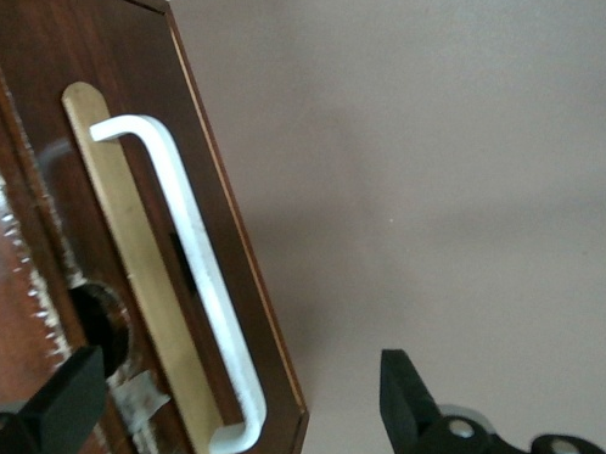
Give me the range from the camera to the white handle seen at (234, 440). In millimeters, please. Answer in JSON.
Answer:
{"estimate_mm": 222}
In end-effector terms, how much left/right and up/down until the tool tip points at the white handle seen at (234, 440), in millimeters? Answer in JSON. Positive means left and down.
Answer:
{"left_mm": 7, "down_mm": 58}
